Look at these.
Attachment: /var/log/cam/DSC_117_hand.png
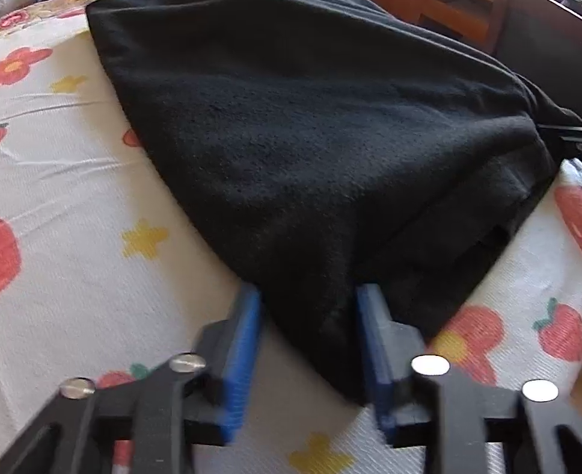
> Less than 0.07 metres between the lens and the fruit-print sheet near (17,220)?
No.
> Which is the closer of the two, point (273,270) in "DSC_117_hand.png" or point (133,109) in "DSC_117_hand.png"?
Point (273,270) in "DSC_117_hand.png".
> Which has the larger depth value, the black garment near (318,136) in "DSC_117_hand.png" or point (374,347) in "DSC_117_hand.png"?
The black garment near (318,136) in "DSC_117_hand.png".
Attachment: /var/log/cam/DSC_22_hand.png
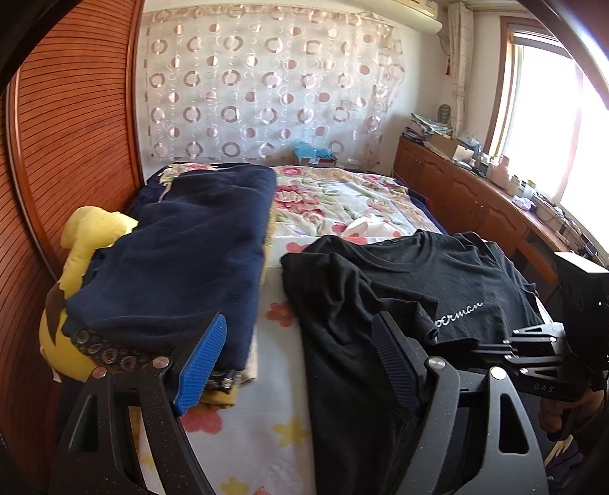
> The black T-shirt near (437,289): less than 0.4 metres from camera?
Yes.
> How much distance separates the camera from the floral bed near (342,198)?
Approx. 1.083 metres.
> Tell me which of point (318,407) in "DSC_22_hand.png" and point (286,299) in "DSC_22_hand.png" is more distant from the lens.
Point (286,299) in "DSC_22_hand.png".
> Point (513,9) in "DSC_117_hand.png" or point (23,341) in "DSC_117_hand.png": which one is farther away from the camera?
Point (513,9) in "DSC_117_hand.png".
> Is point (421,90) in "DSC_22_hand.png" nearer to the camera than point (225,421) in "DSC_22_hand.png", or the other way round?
Point (225,421) in "DSC_22_hand.png".
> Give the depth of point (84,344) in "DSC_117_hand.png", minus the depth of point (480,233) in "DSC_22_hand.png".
-1.053 metres.
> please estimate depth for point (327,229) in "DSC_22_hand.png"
Approx. 0.849 metres.
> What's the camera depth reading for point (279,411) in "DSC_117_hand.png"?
Approx. 0.112 metres.
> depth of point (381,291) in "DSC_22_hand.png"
Approx. 0.281 metres.
